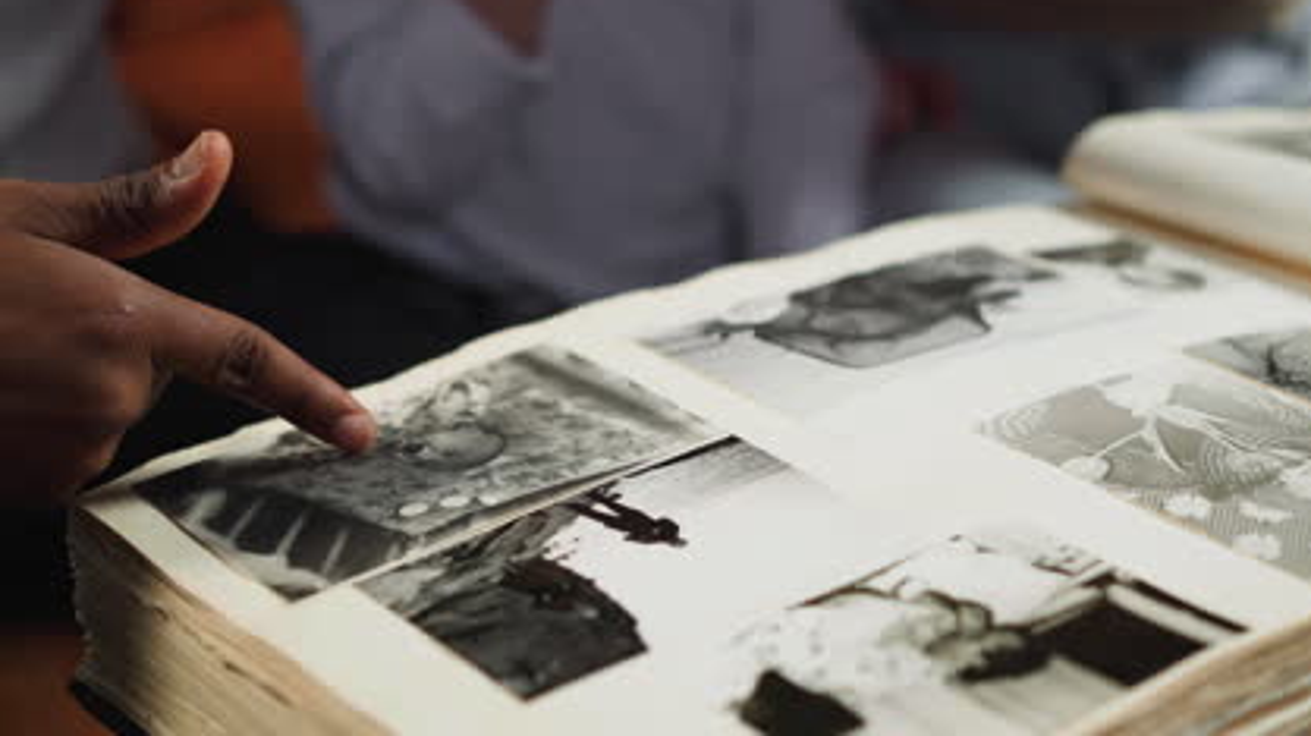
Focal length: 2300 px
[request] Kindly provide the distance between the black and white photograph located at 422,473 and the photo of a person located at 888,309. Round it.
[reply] 7 inches.
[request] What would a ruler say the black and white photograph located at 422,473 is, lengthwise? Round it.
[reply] 5 inches.
